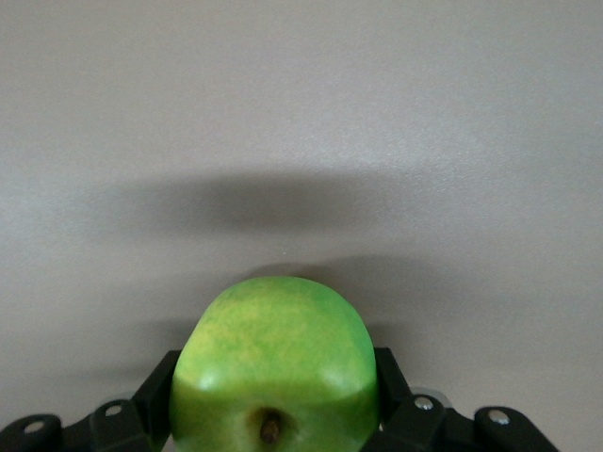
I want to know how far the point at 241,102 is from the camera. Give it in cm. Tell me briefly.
17.5 cm or so.

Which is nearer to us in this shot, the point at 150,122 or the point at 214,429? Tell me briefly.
The point at 214,429 sits closer.

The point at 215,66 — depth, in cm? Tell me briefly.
I'd say 17.4 cm.

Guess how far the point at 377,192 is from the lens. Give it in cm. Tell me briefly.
Depth: 17.5 cm.

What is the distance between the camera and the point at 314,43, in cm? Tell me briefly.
Roughly 17.0 cm.

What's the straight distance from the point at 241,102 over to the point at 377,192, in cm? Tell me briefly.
Roughly 7.8 cm in a straight line.

